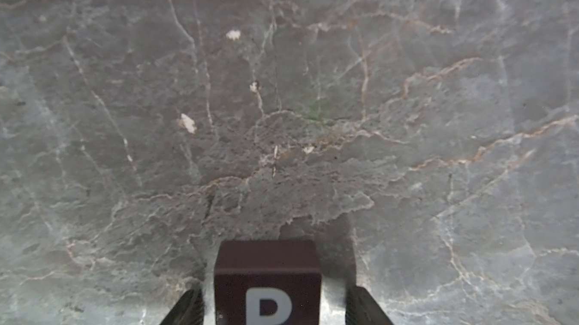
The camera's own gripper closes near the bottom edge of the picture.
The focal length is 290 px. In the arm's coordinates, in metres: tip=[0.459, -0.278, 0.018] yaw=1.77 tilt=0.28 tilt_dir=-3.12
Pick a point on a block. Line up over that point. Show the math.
Block: at (267, 274)
Going straight down, the gripper lands at: (274, 308)
Offset right in the image: about -0.002 m
Offset up in the image: about 0.021 m
Image right, in the arm's axes = (cos(yaw), sin(yaw)) = (cos(1.77), sin(1.77)) = (-0.198, 0.980)
Image up, in the arm's axes = (-sin(yaw), cos(yaw)) = (-0.980, -0.198)
Move = offset right * image right + offset up * image up = -0.002 * (-0.198, 0.980) + 0.021 * (-0.980, -0.198) = (-0.020, -0.006) m
Target = tip + move = (0.459, -0.278) + (-0.020, -0.006) = (0.439, -0.284) m
Distance to move = sqrt((-0.020)^2 + (-0.006)^2) = 0.021 m
Lined up before the move (within 0.02 m)? 0.021 >= 0.02, so no
